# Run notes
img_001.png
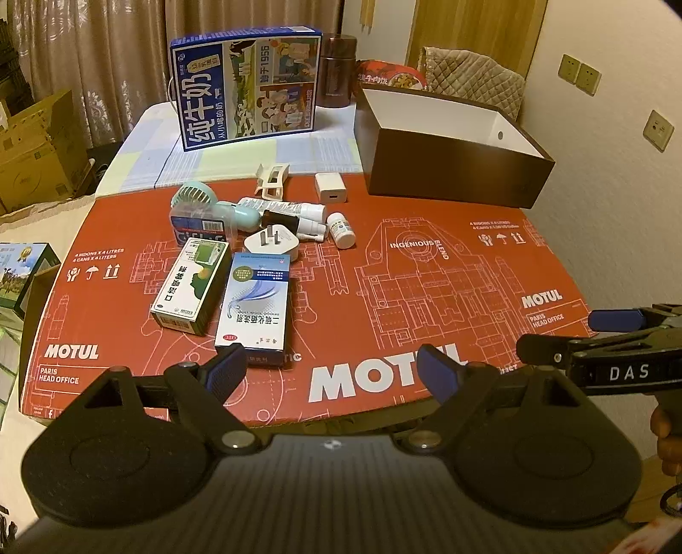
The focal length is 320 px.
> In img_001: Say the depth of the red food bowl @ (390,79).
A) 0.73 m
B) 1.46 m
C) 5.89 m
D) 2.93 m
A) 0.73 m
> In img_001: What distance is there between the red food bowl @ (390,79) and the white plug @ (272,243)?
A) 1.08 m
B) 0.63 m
B) 0.63 m
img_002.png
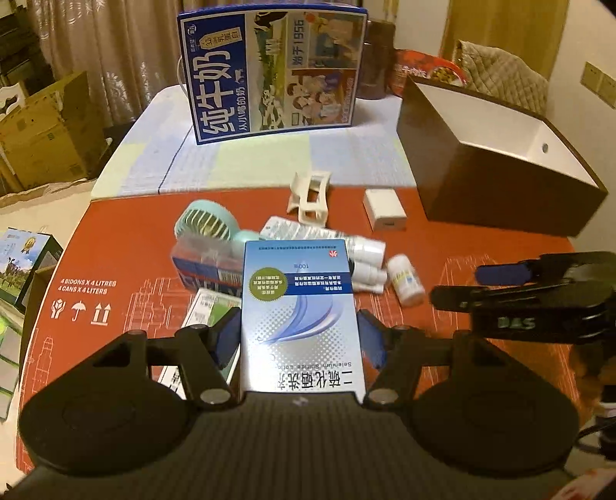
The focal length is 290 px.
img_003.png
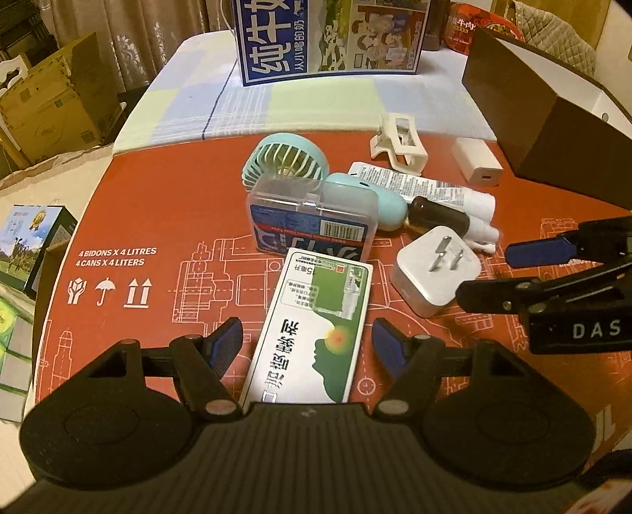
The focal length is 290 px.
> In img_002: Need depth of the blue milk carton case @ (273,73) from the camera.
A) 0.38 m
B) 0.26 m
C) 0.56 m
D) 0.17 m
A) 0.38 m
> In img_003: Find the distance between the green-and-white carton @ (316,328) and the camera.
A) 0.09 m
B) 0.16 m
B) 0.16 m
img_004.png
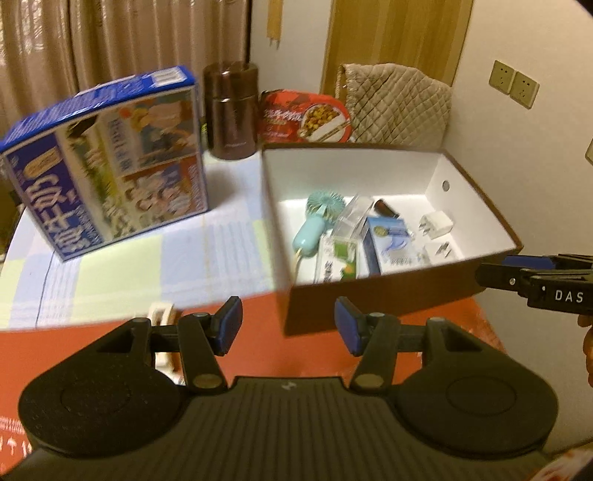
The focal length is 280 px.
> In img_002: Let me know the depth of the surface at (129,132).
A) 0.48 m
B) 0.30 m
A) 0.48 m
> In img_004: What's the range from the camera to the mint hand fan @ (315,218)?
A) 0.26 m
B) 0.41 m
B) 0.41 m
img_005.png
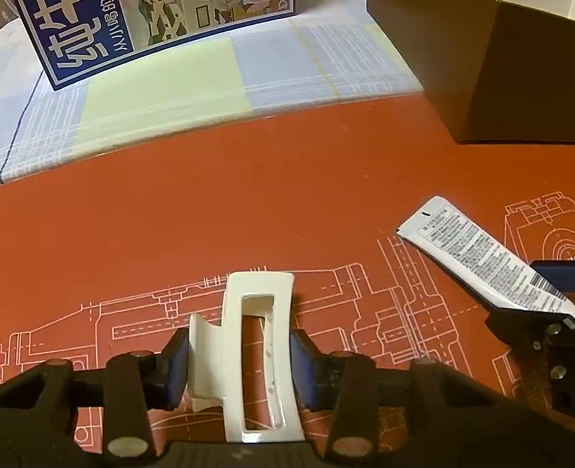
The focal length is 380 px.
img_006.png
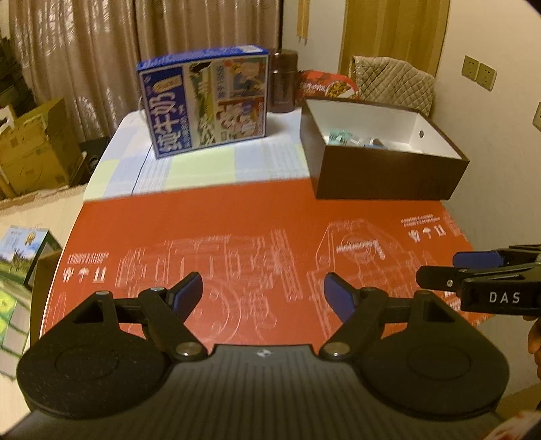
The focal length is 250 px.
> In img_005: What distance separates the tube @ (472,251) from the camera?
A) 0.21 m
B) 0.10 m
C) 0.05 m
A) 0.21 m
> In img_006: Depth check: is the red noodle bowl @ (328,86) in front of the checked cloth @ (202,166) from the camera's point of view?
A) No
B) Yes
A) No
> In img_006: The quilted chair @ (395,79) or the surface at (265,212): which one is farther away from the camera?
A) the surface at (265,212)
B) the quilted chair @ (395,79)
B) the quilted chair @ (395,79)
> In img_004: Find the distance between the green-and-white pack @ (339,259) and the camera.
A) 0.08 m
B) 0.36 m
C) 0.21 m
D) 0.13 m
B) 0.36 m
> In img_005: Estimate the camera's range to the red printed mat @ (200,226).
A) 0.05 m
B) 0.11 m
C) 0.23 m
C) 0.23 m
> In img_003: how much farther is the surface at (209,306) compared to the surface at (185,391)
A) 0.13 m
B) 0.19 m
A) 0.13 m
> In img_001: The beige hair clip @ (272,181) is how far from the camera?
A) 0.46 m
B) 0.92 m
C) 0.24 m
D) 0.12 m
A) 0.46 m
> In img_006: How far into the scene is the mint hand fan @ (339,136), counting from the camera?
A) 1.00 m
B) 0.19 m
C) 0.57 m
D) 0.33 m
C) 0.57 m
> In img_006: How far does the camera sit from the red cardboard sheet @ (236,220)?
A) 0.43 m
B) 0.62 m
A) 0.43 m
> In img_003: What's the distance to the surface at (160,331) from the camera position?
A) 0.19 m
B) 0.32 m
A) 0.19 m
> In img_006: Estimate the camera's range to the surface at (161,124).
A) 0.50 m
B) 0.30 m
A) 0.50 m
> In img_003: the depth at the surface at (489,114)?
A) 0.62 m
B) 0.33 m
B) 0.33 m
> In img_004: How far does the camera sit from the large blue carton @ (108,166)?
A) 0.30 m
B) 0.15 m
A) 0.30 m
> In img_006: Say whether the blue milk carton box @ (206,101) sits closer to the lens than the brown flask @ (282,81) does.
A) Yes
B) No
A) Yes
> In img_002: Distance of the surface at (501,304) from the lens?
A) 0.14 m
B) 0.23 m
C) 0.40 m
A) 0.14 m
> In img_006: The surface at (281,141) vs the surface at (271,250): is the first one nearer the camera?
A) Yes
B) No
B) No
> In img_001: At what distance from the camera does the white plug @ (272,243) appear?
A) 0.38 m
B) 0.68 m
A) 0.38 m
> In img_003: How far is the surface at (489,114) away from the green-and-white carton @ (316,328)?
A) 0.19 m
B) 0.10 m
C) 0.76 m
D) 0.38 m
D) 0.38 m
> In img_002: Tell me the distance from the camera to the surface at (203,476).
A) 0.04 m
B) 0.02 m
A) 0.04 m
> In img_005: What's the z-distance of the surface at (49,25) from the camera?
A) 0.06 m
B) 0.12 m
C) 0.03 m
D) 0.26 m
D) 0.26 m
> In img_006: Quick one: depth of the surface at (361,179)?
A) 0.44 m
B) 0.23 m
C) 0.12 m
A) 0.44 m
